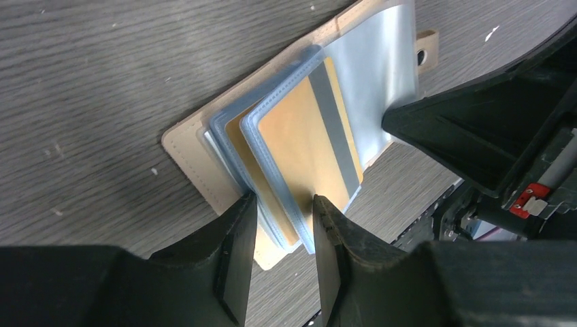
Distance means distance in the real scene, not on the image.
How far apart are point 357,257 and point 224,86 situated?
0.092 m

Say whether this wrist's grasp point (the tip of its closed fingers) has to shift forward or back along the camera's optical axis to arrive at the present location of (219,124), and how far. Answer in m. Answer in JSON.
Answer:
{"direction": "back", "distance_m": 0.027}

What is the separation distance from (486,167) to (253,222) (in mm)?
134

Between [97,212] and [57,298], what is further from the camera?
[97,212]

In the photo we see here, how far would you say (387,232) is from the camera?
0.882ft

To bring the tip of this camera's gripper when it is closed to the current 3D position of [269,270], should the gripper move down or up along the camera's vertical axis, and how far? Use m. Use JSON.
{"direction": "down", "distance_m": 0.048}

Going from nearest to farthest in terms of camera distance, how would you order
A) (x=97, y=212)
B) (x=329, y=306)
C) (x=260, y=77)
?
(x=329, y=306) → (x=97, y=212) → (x=260, y=77)

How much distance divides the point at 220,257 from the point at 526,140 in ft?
0.529

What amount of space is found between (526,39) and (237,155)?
15.12 inches

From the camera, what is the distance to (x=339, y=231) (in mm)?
93

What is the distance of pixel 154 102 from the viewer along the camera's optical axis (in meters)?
0.111

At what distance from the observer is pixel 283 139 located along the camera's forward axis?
0.128m

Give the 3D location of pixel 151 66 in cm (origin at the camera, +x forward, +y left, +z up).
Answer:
(10.7, 5.0, 3.6)

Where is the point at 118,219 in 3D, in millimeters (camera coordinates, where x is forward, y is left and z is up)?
(116, 68, -22)

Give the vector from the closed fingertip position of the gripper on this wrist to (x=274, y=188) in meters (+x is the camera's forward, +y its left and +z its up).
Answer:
(-0.014, 0.003, 0.007)

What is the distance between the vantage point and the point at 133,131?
0.110 m

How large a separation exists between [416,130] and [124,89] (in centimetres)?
16.1

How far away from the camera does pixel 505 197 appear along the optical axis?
0.505ft

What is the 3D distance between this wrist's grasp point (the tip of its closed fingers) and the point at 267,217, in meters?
0.012

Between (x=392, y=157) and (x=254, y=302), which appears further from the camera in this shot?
(x=392, y=157)

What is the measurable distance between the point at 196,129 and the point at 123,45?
0.039m

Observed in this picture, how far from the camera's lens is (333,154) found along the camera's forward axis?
15.6 centimetres

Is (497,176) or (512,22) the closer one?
(497,176)

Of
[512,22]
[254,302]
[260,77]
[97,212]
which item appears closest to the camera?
[97,212]

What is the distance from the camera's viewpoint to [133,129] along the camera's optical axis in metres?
0.110

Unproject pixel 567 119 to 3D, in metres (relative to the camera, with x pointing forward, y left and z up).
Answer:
(0.126, -0.121, 0.019)

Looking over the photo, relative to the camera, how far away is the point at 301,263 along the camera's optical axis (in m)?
0.202
